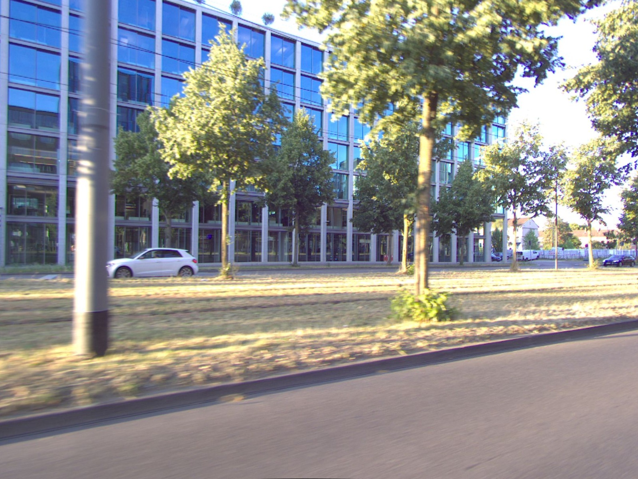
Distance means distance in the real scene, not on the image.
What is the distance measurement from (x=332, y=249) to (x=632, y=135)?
39410 millimetres

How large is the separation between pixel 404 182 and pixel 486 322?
16.3 m

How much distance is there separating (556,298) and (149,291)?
10.9 meters

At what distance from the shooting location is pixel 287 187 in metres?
29.8

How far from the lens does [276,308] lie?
27.1ft

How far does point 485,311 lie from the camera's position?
7.75 m

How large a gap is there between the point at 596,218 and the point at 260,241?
30.5 metres

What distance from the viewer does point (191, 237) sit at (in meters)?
38.5

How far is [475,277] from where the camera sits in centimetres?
1760

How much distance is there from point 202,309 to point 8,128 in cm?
3399

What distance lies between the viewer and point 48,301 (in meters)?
8.48

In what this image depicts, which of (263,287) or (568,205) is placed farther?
(568,205)

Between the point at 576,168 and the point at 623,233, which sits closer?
the point at 576,168

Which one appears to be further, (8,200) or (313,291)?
(8,200)

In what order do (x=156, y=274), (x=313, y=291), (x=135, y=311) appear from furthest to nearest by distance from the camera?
(x=156, y=274) → (x=313, y=291) → (x=135, y=311)

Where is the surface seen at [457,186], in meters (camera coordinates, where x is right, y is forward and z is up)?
(14.64, 42.12, 5.41)

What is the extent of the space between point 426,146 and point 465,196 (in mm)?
35353

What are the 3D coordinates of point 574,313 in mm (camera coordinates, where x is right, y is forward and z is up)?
(4935, 7717, -1382)

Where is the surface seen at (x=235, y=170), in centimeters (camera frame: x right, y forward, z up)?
(-345, 1614, 273)

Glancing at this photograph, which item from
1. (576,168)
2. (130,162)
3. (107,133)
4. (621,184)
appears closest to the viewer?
(107,133)

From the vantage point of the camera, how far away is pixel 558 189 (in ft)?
111

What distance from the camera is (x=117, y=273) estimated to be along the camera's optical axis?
52.6 ft

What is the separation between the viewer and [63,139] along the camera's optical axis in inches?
1296
